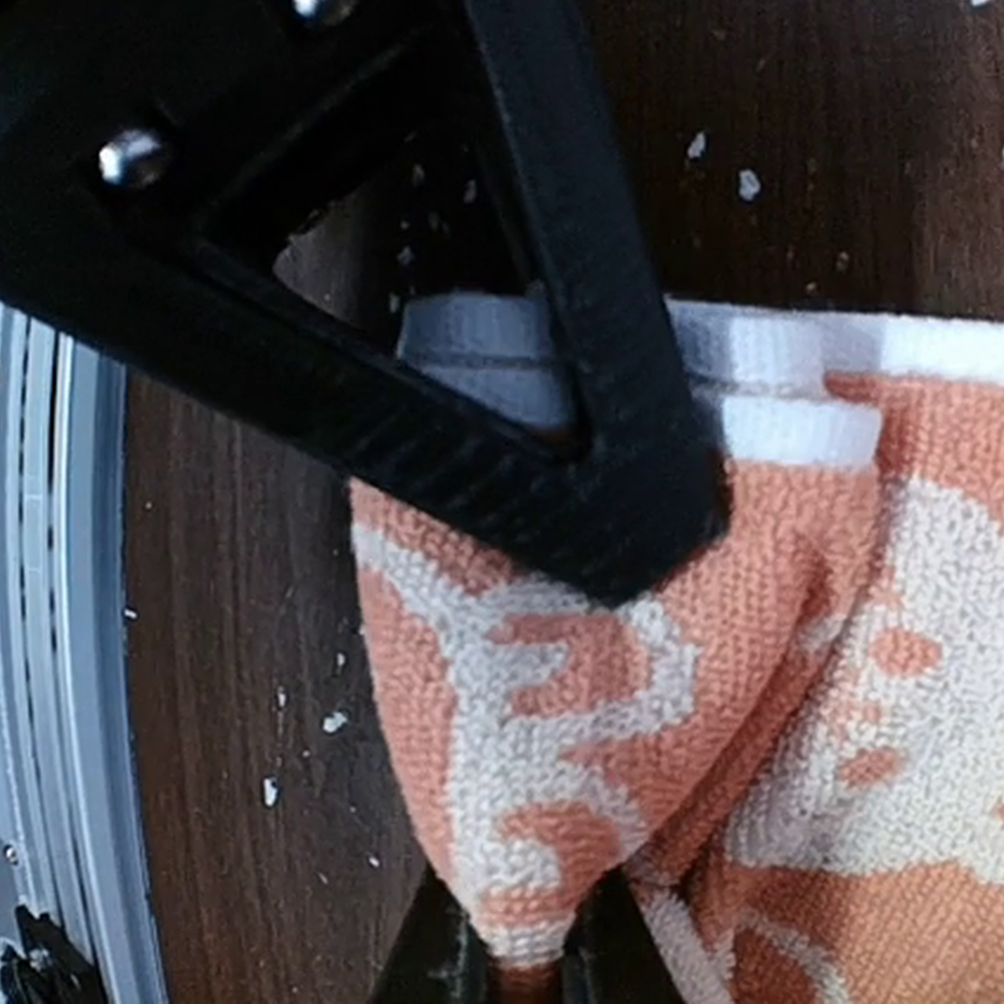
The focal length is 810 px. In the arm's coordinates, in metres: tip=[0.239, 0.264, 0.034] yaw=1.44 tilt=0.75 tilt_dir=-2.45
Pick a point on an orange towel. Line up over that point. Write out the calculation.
Orange towel: at (919, 744)
Going straight down, the gripper lands at: (612, 803)
Offset right in the picture ≈ 0.044 m
Offset up in the picture ≈ 0.015 m
Picture right, in the arm's axes = (cos(yaw), sin(yaw)) = (cos(1.44), sin(1.44)) = (0.130, 0.991)
Picture up, in the arm's axes = (-sin(yaw), cos(yaw)) = (-0.991, 0.130)
Move = offset right × picture right + offset up × picture up = 0.044 × (0.130, 0.991) + 0.015 × (-0.991, 0.130) = (-0.009, 0.046) m
New position = tip + move = (0.239, 0.264) + (-0.009, 0.046) = (0.230, 0.310) m
Length of the move = √((-0.009)² + 0.046²) = 0.047 m
Lined up before moving (within 0.02 m)? 0.047 ≥ 0.02, so no
